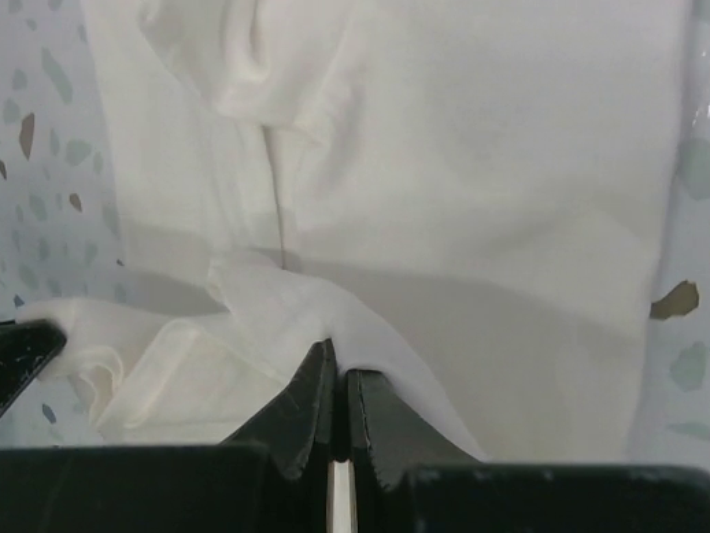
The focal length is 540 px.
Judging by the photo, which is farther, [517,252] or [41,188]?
[41,188]

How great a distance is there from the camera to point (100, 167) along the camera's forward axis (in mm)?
281

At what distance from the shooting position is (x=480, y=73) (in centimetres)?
18.1

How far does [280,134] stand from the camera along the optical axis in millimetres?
218

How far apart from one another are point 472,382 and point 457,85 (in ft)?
0.352

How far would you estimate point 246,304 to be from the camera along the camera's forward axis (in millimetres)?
182

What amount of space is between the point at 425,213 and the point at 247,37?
0.309 feet

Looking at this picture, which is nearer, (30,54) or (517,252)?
(517,252)

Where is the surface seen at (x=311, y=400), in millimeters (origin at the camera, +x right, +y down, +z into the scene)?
(-8, 25, 97)

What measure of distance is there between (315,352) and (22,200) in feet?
0.897

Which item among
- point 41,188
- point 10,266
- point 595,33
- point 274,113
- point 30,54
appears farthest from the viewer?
point 10,266

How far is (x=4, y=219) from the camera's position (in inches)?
13.07

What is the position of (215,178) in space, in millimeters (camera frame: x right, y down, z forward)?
(-62, -39, 239)

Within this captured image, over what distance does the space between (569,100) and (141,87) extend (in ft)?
0.621

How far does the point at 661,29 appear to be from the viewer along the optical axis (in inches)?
6.23

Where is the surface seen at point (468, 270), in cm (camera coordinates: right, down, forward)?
(4.1, 0.2, 19.6)

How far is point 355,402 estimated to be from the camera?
97 millimetres

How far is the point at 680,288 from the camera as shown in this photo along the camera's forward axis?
0.557ft

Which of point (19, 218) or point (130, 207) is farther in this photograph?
point (19, 218)

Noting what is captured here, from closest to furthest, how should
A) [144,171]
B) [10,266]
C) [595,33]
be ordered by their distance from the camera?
1. [595,33]
2. [144,171]
3. [10,266]

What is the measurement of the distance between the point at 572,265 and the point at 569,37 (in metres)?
0.071

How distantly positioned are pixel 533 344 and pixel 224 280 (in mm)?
112

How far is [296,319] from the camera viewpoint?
0.173 m
